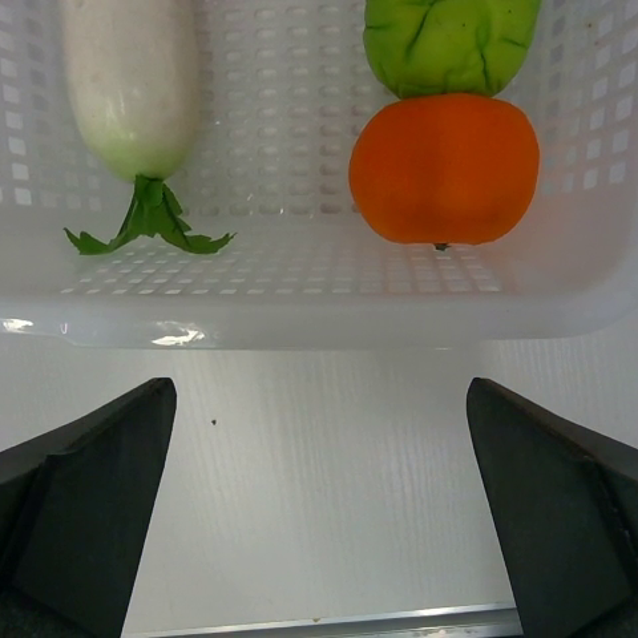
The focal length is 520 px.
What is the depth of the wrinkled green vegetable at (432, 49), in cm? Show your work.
Real size ≈ 6.2 cm
Opposite edges: (364, 49), (528, 49)
Size in pixels = 528 − 364 = 164 px
Depth = focal length × real size / size in pixels = 520 × 6.2 / 164 = 19.7 cm
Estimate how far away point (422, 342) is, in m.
0.17
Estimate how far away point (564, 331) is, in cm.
16.6
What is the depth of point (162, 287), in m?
0.19
